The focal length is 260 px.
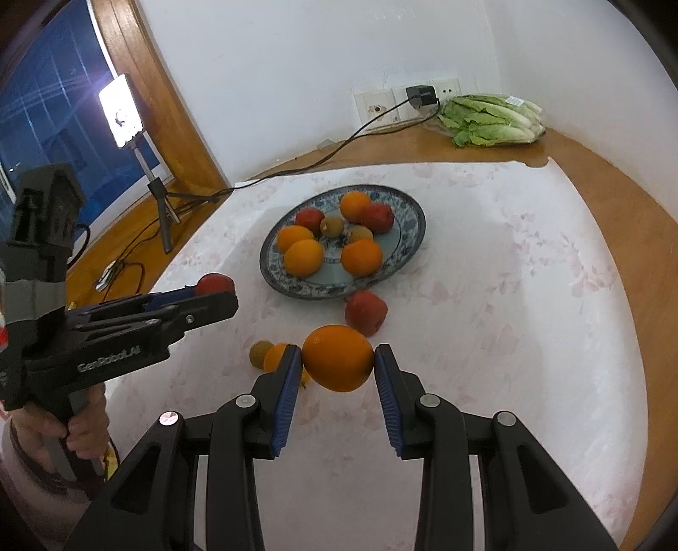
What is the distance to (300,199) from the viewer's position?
376mm

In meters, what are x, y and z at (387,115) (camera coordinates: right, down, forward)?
(0.109, -0.379, 0.488)

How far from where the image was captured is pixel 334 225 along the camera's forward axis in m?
0.27

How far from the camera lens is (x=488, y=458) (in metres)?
0.06

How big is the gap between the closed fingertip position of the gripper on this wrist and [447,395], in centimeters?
8.2

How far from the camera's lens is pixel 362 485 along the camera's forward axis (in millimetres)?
128

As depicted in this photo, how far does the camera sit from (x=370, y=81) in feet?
1.42

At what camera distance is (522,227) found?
0.699 ft

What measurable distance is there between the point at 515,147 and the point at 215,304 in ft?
1.63

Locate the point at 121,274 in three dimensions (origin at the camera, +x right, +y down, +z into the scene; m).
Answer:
(-0.540, -0.027, 0.484)

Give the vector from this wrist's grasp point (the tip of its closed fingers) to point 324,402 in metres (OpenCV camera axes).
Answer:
(-0.012, 0.047, 0.045)

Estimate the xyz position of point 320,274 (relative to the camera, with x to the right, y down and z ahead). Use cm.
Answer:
(-1.8, -1.0, 25.0)

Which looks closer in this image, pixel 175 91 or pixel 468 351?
pixel 468 351

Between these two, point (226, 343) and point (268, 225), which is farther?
point (268, 225)

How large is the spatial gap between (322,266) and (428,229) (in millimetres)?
115

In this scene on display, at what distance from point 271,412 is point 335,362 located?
4.1 centimetres

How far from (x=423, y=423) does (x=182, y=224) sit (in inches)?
23.73

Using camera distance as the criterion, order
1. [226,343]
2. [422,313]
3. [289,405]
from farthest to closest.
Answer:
[226,343]
[422,313]
[289,405]

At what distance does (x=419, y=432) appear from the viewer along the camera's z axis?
0.07 m

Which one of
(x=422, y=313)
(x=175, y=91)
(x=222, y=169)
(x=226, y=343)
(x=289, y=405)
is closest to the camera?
(x=289, y=405)

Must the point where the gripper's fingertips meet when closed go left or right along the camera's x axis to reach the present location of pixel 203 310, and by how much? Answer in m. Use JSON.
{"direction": "left", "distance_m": 0.082}

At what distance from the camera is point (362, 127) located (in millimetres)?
496

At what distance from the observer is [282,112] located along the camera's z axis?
1.481 ft

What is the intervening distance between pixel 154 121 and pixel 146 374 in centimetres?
48.6

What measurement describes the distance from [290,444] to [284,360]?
9.8cm

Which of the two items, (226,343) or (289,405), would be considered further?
(226,343)

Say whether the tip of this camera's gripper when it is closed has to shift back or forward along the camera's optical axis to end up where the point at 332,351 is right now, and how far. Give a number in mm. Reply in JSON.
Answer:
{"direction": "back", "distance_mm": 18}
